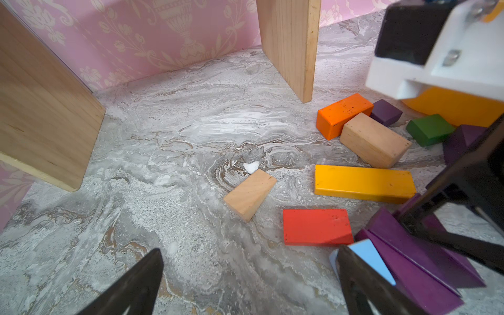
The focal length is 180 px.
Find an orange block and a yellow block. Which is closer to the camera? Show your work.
Orange block: at (333, 116), depth ≈ 21.8 cm
Yellow block: at (356, 183), depth ≈ 18.2 cm
Depths: 18.2 < 21.8
Answer: yellow block
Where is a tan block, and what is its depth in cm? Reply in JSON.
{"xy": [380, 147], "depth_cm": 18.2}
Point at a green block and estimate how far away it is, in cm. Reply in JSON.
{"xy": [429, 129], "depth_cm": 19.9}
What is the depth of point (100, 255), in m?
0.208
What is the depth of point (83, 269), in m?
0.202
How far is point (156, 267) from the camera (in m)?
0.089
